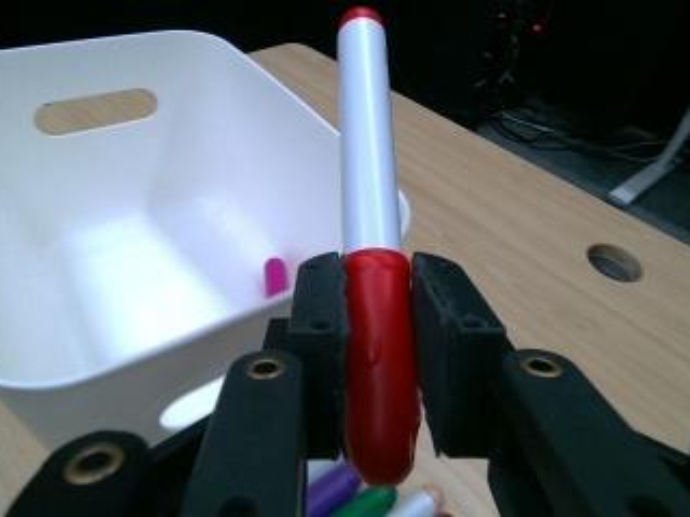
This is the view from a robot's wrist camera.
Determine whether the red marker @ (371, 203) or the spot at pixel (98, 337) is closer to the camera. The red marker @ (371, 203).
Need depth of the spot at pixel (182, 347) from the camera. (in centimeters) 15.1 cm.
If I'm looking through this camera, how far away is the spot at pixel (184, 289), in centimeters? 34.9 cm.
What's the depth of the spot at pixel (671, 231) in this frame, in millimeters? 1564 mm.
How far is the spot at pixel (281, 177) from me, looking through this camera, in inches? 12.9 in.
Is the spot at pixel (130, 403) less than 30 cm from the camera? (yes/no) Yes.
